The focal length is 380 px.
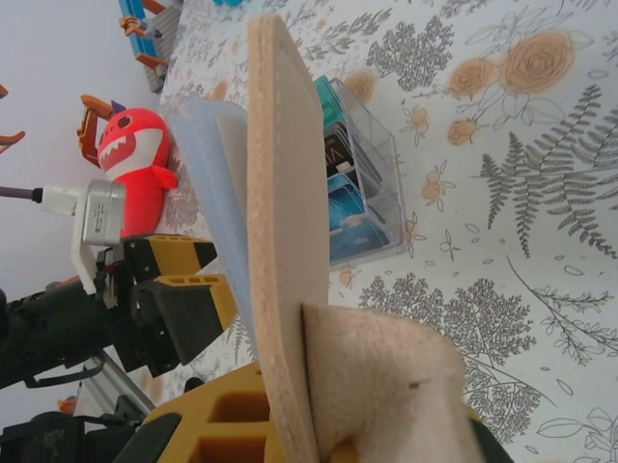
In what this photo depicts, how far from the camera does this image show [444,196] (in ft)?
0.851

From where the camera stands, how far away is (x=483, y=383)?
8.59 inches

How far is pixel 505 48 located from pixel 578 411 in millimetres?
218

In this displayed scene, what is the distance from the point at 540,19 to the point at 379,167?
133mm

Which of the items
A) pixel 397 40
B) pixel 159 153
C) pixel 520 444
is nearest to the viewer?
pixel 520 444

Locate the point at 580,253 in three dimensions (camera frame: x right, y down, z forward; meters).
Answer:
(0.142, 0.012, 0.198)

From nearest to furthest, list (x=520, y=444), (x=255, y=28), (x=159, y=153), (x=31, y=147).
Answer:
(x=255, y=28)
(x=520, y=444)
(x=159, y=153)
(x=31, y=147)

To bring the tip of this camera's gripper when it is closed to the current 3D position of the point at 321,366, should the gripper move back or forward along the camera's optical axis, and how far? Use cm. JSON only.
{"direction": "back", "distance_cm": 3.7}

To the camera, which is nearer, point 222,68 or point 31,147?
point 222,68

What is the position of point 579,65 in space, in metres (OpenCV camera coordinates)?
(0.154, -0.095, 0.215)

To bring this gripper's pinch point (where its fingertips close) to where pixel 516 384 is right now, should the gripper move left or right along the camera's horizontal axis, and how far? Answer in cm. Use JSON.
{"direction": "right", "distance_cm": 11.2}

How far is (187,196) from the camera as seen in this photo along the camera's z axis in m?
0.539

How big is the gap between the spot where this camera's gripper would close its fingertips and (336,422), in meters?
0.035

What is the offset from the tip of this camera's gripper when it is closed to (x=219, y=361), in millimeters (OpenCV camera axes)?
(-98, 107, 315)

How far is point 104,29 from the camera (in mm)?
707

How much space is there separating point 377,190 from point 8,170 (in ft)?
2.157

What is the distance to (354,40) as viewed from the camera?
0.353m

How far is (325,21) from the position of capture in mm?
390

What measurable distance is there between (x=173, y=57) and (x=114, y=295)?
582 millimetres

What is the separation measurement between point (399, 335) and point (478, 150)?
0.233 metres

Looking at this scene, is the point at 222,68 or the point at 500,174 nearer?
the point at 500,174

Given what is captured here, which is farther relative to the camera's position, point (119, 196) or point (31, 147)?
point (31, 147)

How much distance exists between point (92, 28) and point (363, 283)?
2.381ft

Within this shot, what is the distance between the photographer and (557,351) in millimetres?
196

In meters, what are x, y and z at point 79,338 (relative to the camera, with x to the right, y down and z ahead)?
(-0.164, 0.076, 0.268)

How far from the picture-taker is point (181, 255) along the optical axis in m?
0.360

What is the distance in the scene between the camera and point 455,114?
0.871ft
